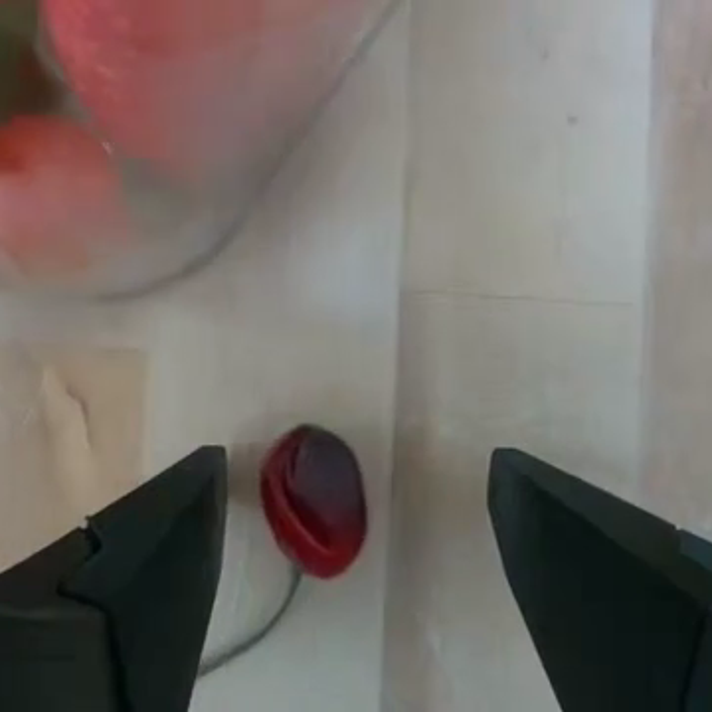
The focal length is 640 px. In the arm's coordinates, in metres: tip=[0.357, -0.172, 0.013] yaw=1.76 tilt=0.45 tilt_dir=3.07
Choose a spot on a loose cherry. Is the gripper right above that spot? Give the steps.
Loose cherry: pixel (315, 501)
Spot straight below the gripper: (360, 474)
Offset right in the picture: about -0.010 m
Offset up in the picture: about -0.003 m
Picture right, in the arm's axes = (cos(yaw), sin(yaw)) = (cos(1.76), sin(1.76)) = (-0.188, 0.982)
Picture up, in the arm's axes = (-sin(yaw), cos(yaw)) = (-0.982, -0.188)
Move = offset right * picture right + offset up * picture up = -0.010 * (-0.188, 0.982) + (-0.003) * (-0.982, -0.188) = (0.005, -0.009) m
Goal = tip + move = (0.357, -0.172) + (0.005, -0.009) = (0.362, -0.181) m
Length of the move = sqrt(0.005^2 + (-0.009)^2) = 0.010 m
Lined up (within 0.02 m)? 0.010 < 0.02, so yes
